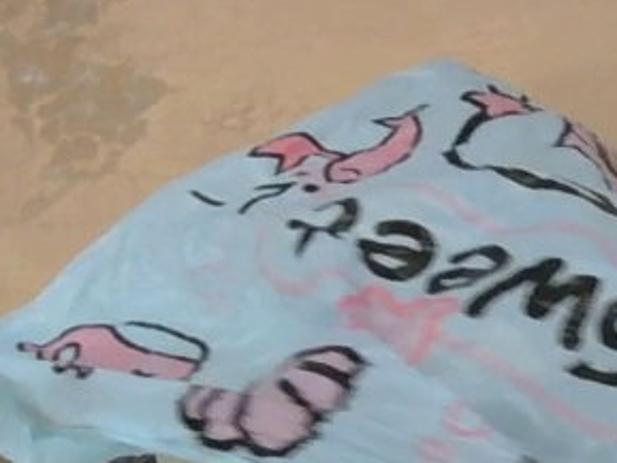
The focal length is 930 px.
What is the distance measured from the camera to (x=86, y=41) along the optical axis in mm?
608

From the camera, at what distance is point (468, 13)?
0.55 metres

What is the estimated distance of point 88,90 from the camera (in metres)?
0.59

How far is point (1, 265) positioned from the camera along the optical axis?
560 mm

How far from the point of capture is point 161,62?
0.59m

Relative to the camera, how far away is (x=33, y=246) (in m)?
0.56

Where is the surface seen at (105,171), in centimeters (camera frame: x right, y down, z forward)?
(-11.5, -3.3, 56.7)

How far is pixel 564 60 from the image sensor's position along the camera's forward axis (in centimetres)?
52.2

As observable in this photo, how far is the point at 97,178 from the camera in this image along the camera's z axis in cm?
56.7

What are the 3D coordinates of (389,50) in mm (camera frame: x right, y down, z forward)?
(49, -105, 552)

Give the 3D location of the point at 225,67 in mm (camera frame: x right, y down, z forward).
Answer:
(-47, -96, 575)

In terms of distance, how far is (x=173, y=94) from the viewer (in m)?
0.58
